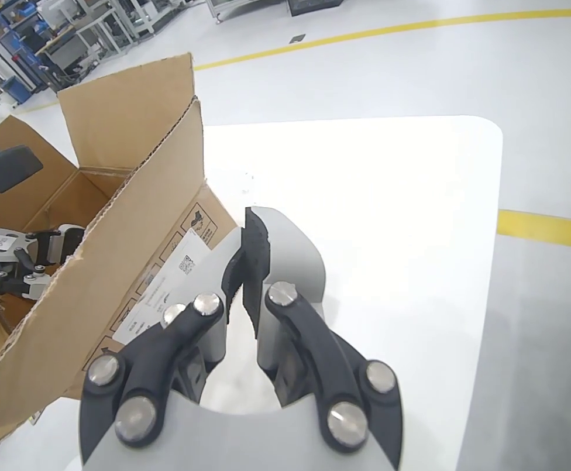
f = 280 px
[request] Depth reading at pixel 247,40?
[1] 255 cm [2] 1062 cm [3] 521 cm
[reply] 1
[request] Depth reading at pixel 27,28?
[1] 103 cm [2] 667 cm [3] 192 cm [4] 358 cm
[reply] 4
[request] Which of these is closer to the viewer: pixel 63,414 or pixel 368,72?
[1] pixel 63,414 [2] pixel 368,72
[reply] 1
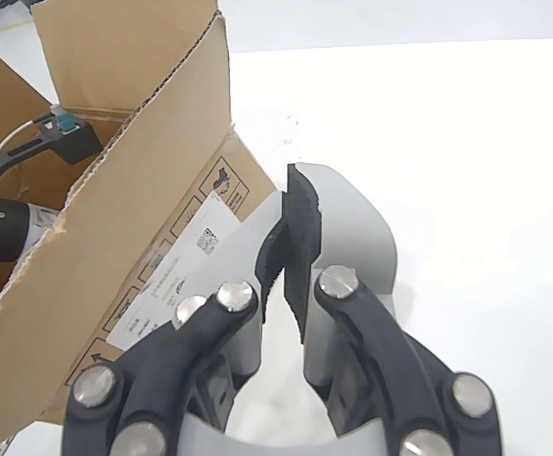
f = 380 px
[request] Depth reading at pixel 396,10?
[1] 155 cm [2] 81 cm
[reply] 1
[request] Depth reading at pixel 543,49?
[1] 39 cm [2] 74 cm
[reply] 1
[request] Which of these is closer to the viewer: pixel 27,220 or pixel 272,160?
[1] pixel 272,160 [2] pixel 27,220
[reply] 2
